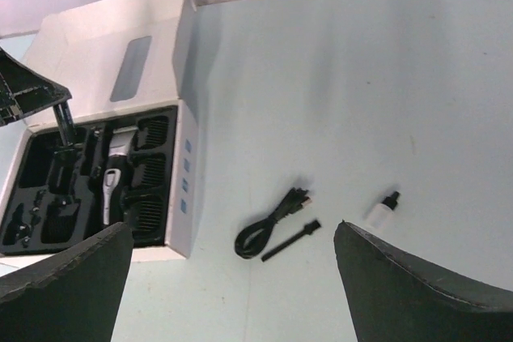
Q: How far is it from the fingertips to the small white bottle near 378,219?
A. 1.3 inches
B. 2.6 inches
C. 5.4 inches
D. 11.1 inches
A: D
